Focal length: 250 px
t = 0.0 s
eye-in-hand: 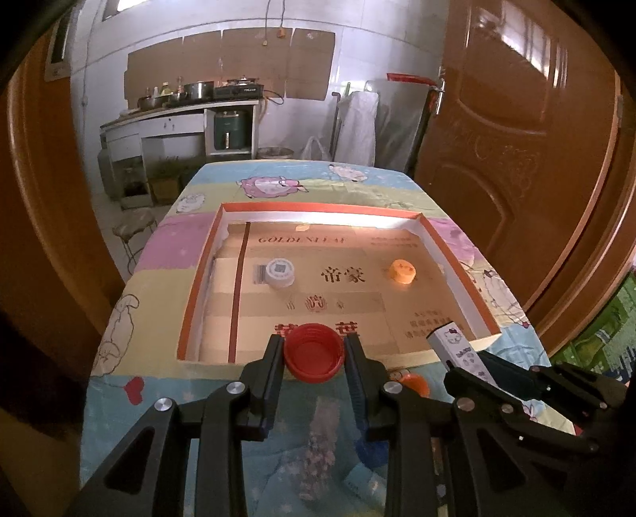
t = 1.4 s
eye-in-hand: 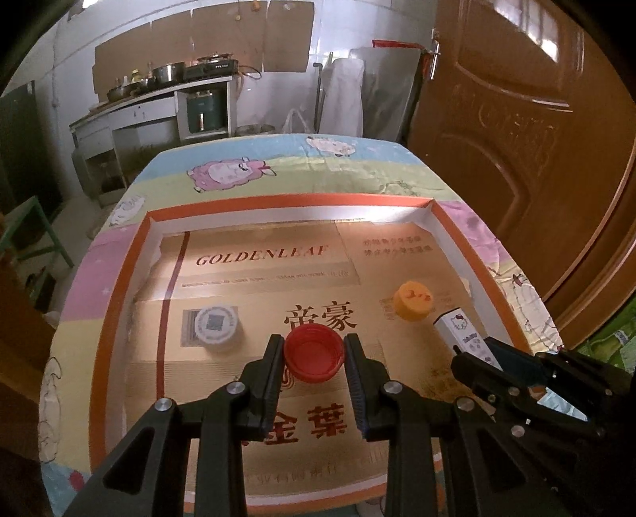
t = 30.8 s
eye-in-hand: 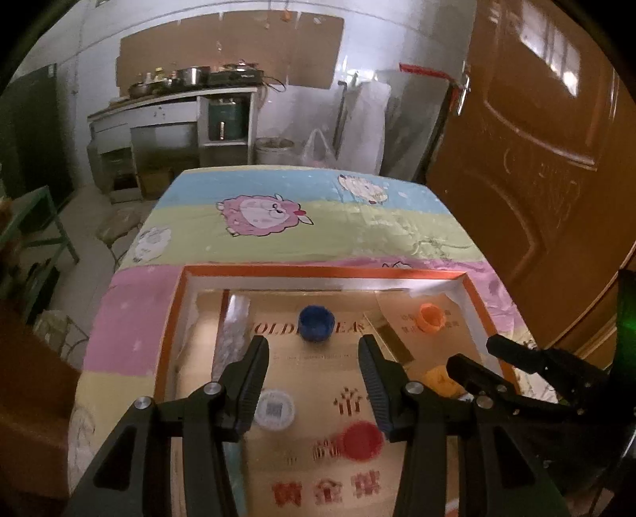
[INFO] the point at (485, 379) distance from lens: 0.11 metres
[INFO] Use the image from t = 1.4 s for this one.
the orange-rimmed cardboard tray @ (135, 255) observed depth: 0.16 metres
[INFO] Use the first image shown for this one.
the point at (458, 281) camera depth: 0.27 metres
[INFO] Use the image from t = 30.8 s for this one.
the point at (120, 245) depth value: 1.06 metres
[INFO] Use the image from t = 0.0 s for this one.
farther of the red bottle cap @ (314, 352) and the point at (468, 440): the red bottle cap @ (314, 352)
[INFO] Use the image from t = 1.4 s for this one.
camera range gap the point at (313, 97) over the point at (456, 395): 1.37 metres
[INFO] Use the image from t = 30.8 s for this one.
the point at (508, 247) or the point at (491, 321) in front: the point at (491, 321)
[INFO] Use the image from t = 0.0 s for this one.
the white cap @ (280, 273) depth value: 0.24 metres
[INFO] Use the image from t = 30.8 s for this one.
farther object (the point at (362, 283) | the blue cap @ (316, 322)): the point at (362, 283)
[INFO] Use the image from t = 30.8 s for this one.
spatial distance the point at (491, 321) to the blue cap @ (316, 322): 0.18 metres
